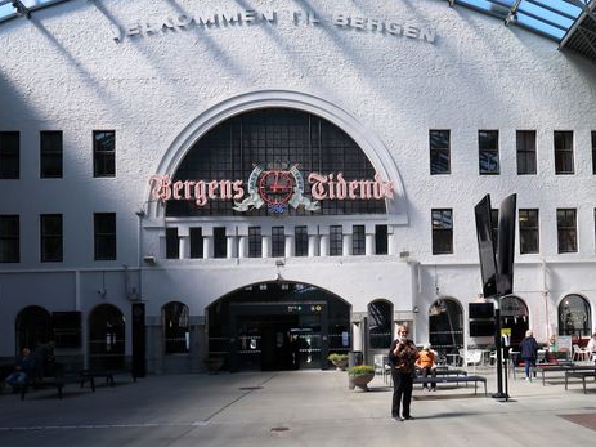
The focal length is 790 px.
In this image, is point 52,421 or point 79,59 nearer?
point 52,421

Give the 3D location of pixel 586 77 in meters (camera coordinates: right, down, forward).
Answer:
(11.92, -6.02, 33.09)

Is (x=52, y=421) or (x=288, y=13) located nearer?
(x=52, y=421)

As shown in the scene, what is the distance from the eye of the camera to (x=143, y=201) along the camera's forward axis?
3163 cm

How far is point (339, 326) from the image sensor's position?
32406mm

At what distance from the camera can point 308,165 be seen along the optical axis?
32.2 metres

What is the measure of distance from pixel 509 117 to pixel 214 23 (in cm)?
1271

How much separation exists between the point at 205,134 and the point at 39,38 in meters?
7.88

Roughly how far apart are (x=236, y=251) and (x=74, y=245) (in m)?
6.48

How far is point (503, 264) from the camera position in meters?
19.7

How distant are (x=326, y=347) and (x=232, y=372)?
393 cm

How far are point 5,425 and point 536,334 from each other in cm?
2185

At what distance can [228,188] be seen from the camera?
103ft

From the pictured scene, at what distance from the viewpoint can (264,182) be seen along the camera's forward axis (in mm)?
31782

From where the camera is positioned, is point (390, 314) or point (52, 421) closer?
point (52, 421)

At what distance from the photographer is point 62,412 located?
63.0 feet

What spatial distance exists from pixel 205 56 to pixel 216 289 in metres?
9.47

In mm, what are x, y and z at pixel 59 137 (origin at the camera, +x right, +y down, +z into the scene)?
(-9695, -3510, 32045)

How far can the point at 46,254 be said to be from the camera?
104 feet

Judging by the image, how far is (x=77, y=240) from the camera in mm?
31509

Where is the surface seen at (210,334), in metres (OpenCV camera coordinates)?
(-3.57, 4.51, 32.36)
